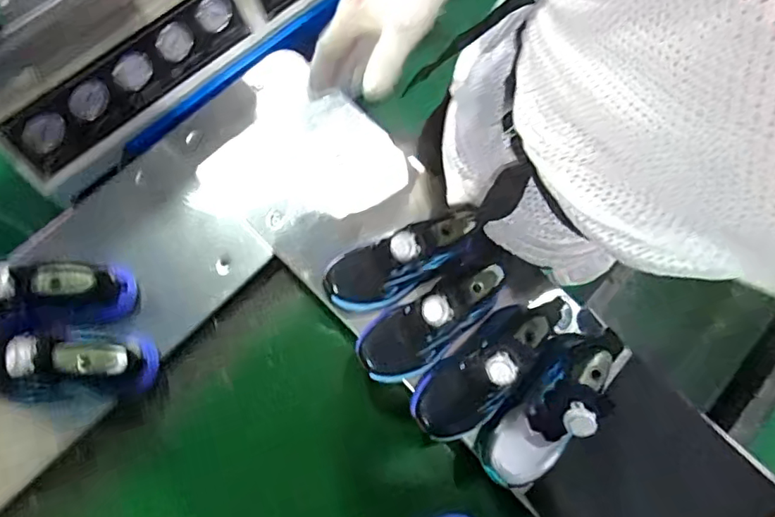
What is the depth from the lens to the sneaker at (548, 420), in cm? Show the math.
Edge pixels: (617, 336), (495, 483)
True span across the line of sight ~ 21.2 cm
Span in the image = sqrt((617 - 495)**2 + (483 - 336)**2) = 191 px
Focal length ~ 540 px
Depth = focal length * true span / span in the image = 540 * 21.2 / 191 = 59.9 cm
